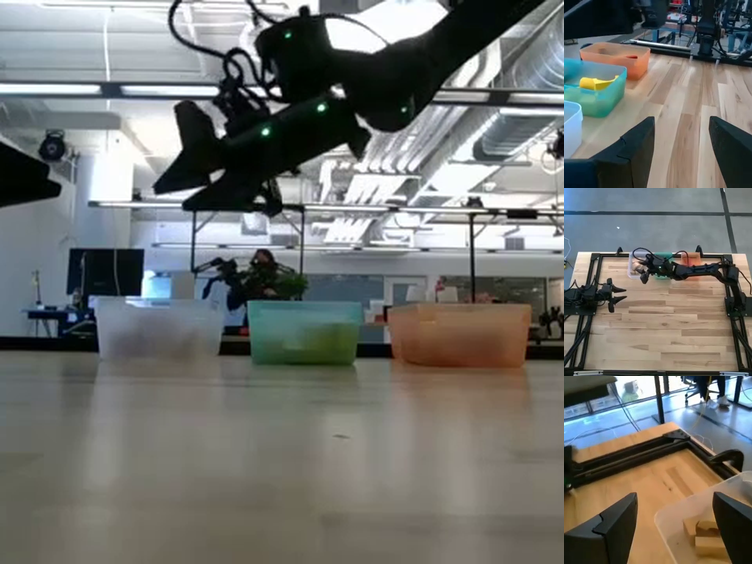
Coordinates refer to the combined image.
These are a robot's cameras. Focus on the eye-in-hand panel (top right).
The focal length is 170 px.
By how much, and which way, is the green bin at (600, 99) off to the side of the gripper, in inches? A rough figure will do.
Left 5 in.
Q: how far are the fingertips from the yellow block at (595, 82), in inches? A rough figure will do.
12 in.
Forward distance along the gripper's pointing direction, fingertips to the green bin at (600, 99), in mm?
190 mm.
